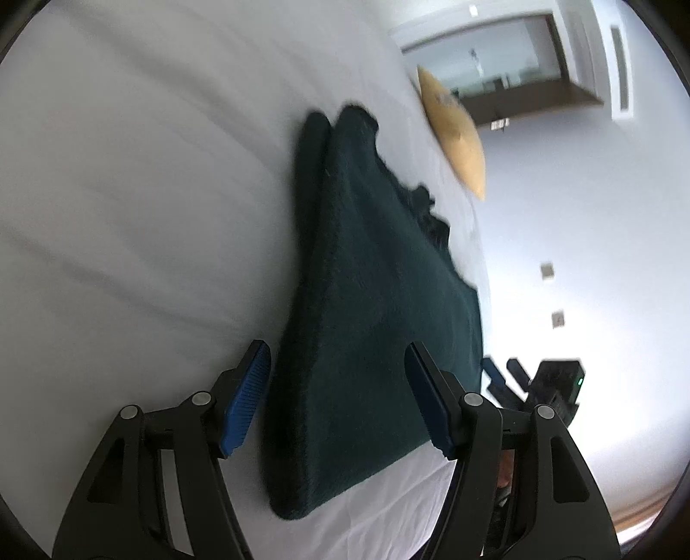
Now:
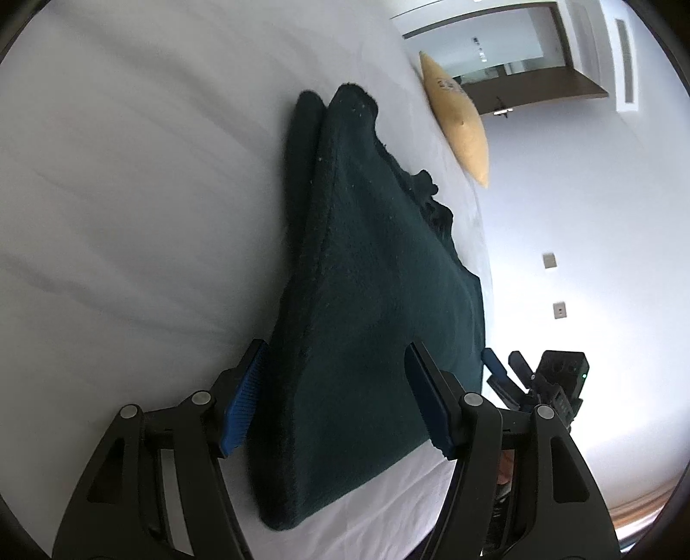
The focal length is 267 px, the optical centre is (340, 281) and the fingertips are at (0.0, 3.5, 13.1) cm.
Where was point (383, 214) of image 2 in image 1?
[384, 224]
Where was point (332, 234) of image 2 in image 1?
[339, 239]
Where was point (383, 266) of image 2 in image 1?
[384, 270]
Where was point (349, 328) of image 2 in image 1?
[351, 329]
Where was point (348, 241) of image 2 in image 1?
[352, 247]
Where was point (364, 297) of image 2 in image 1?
[365, 298]
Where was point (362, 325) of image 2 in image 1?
[363, 324]
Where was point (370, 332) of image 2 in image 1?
[371, 331]
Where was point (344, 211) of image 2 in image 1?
[349, 220]
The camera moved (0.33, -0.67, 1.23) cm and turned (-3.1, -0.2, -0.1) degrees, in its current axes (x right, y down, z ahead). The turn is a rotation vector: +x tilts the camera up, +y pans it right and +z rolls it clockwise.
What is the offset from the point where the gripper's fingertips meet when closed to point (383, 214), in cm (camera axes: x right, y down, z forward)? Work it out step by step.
In image 1: (384, 224)
Lens distortion: small
Corrected for the turn = (384, 224) rotated by (3.1, 0.2, 0.1) degrees = (386, 209)
Disparity in y = 209 - 214 = -5 px, too small to triangulate
Estimated depth ≈ 19.0 cm
Right of the camera ≈ 3.2 cm
Down from the camera ≈ -5.0 cm
From the fingertips = (right, down, depth) - fingertips = (3.2, -5.0, 19.0) - (0.0, 3.5, 13.1) = (3.2, -8.5, 5.9) cm
Would the fingertips close on that exact spot? no
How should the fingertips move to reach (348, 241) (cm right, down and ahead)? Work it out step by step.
In image 1: (352, 247)
Lens distortion: small
Corrected for the turn = (352, 247) rotated by (3.1, 0.2, 0.1) degrees = (353, 232)
Disparity in y = 232 - 241 = -9 px, too small to triangulate
Estimated depth ≈ 14.6 cm
Right of the camera = (x - centre x) * depth / focal length = (348 - 340) * 14.6 / 267 = 0.4 cm
Down from the camera = (y - centre y) * depth / focal length = (241 - 281) * 14.6 / 267 = -2.2 cm
From the fingertips = (right, down, depth) - fingertips = (0.4, -2.2, 14.6) - (0.0, 3.5, 13.1) = (0.4, -5.7, 1.5) cm
Would the fingertips close on that exact spot? no
